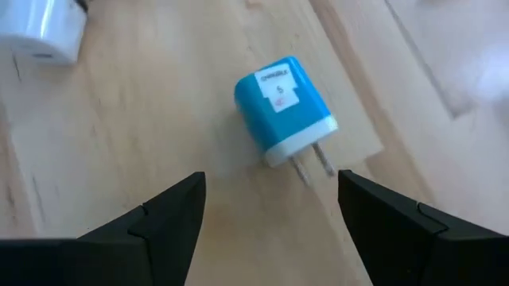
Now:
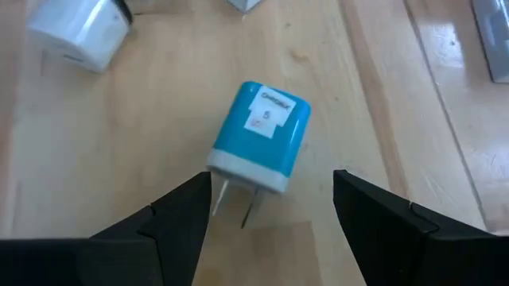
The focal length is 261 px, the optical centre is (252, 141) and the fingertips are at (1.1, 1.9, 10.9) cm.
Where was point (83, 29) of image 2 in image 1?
[43, 24]
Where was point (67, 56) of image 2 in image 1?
[34, 54]
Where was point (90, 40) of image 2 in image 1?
[53, 34]
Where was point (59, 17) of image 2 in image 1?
[17, 17]
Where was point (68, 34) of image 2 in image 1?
[32, 32]
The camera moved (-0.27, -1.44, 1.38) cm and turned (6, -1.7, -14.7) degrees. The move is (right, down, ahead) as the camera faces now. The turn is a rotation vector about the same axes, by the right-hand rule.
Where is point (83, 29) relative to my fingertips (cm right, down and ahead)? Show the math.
Match in image 1: (43, 24)
Lens distortion: small
Without the rotation = (43, 24) rotated by (-6, 1.7, 14.7) degrees = (95, 13)
Parallax in y = 13 - 29 = -16 px
Pixels from centre = 13 - 141 = -128 px
Depth = (focal length × move down - pixels from centre × move ahead) / parallax = (261 × (-1.44) - (-128) × 1.38) / (-16) = (-375.84 - (-176.64)) / (-16) = -199.2 / (-16) = 12.4 cm
Right of the camera ≈ -8.2 cm
Down from the camera ≈ -5.4 cm
Offset = (right, down, depth) - fingertips = (-8.2, -5.4, 12.4) - (1.1, 1.9, 10.9) = (-9.3, -7.3, 1.5) cm
Between the fingers? no
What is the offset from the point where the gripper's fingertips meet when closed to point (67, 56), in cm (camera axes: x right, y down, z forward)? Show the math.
Match in image 1: (34, 54)
Lens distortion: small
Without the rotation = (34, 54) rotated by (-6, 1.7, 14.7) degrees = (78, 37)
Parallax in y = 37 - 56 = -19 px
Pixels from centre = 37 - 141 = -104 px
Depth = (focal length × move down - pixels from centre × move ahead) / parallax = (261 × (-1.44) - (-104) × 1.38) / (-19) = (-375.84 - (-143.52)) / (-19) = -232.32 / (-19) = 12.2 cm
Right of the camera ≈ -8.8 cm
Down from the camera ≈ -4.1 cm
Offset = (right, down, depth) - fingertips = (-8.8, -4.1, 12.2) - (1.1, 1.9, 10.9) = (-9.9, -6.0, 1.3) cm
Between the fingers? no
